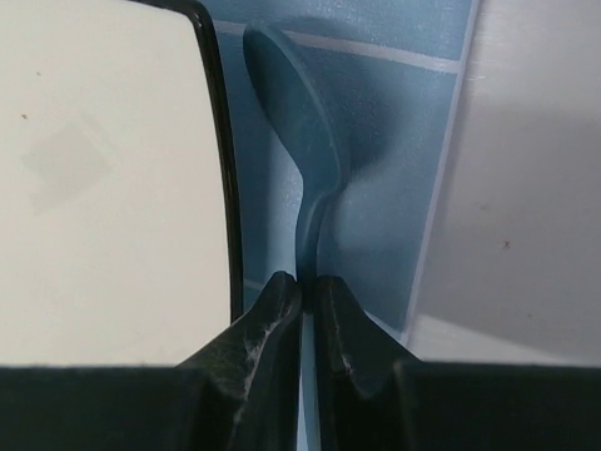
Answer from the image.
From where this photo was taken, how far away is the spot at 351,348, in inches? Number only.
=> 3.5
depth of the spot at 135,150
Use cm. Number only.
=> 14.0
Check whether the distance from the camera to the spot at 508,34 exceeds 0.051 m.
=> yes
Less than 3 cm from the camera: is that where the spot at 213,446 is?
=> no
